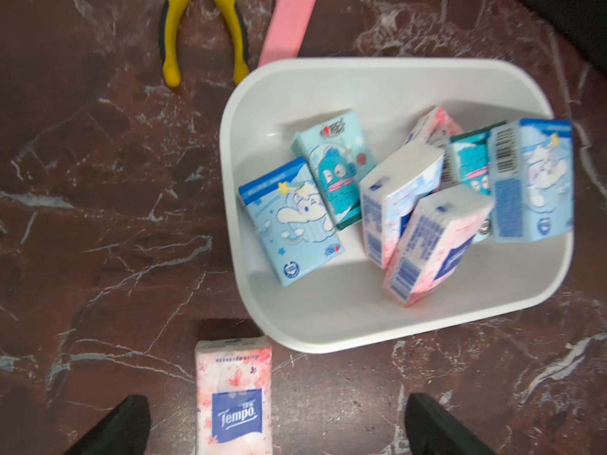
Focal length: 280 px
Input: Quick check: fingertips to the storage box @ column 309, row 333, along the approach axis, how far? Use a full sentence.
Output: The forward offset of the storage box @ column 309, row 333 from the gripper's fingertips along the approach axis is 2.6 inches.
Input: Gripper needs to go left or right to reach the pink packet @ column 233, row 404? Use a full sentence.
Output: Compared with the jaws, the pink packet @ column 233, row 404 is off to the left.
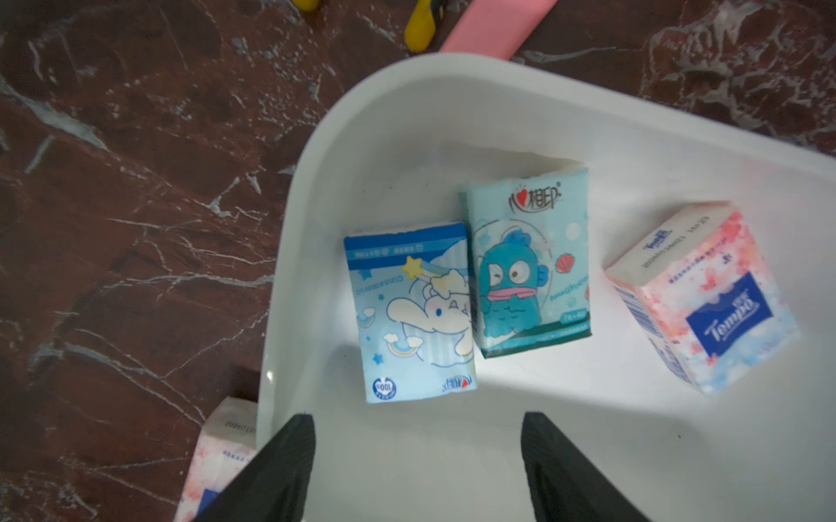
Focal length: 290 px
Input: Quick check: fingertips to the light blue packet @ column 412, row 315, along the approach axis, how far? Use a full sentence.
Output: The forward offset of the light blue packet @ column 412, row 315 from the gripper's fingertips along the approach axis is 1.5 inches.
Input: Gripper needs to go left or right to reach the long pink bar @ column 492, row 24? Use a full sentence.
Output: Compared with the jaws, the long pink bar @ column 492, row 24 is off to the right.
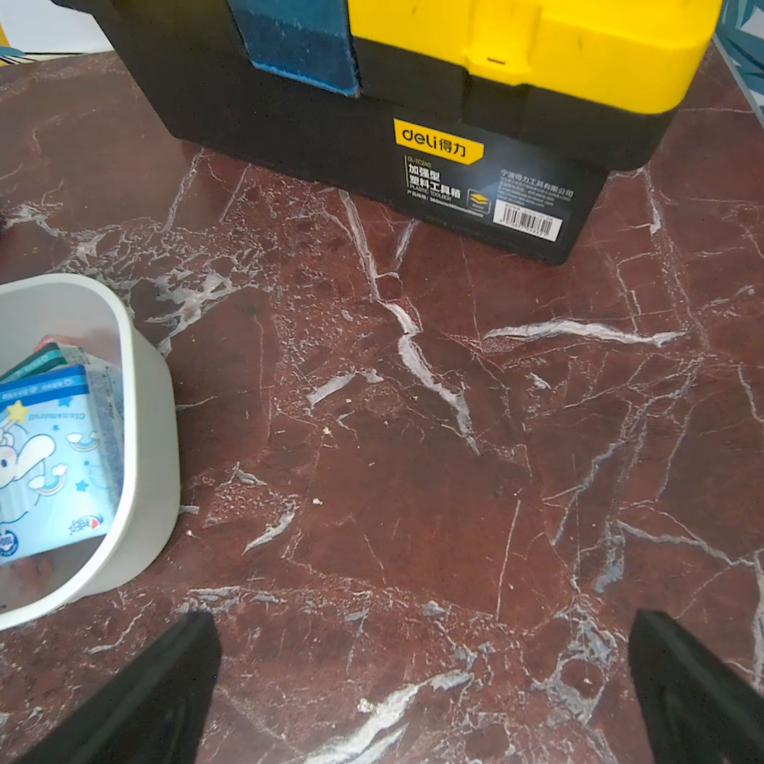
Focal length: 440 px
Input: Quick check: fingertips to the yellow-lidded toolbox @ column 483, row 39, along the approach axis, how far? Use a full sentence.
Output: The forward offset of the yellow-lidded toolbox @ column 483, row 39 from the gripper's fingertips along the approach axis is 6.3 inches.
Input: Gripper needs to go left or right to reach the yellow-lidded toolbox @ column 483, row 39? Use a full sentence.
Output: Compared with the jaws, the yellow-lidded toolbox @ column 483, row 39 is off to the right.
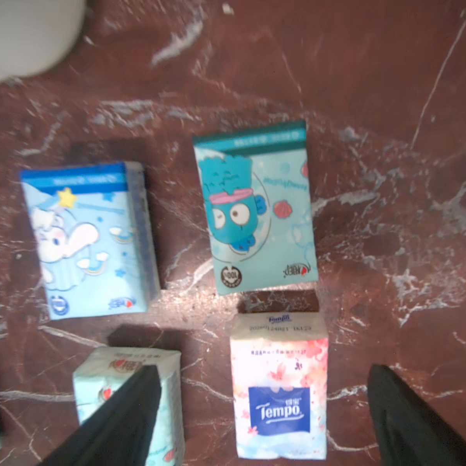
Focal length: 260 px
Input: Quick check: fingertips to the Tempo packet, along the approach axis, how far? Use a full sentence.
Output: The forward offset of the Tempo packet from the gripper's fingertips along the approach axis is 1.0 inches.
